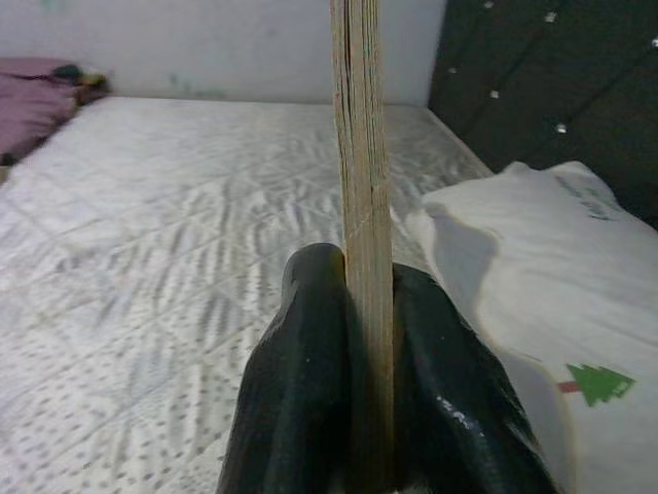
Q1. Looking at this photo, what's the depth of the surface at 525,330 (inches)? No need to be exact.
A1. 18 inches

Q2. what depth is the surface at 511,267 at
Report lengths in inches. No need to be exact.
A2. 20 inches

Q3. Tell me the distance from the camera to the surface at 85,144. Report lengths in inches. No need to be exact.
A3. 40 inches

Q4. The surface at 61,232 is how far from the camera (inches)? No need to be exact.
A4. 29 inches

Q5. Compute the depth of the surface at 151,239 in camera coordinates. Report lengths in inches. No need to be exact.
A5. 29 inches

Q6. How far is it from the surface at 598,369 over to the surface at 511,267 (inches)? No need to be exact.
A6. 6 inches

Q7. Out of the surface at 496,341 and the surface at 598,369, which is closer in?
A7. The surface at 598,369

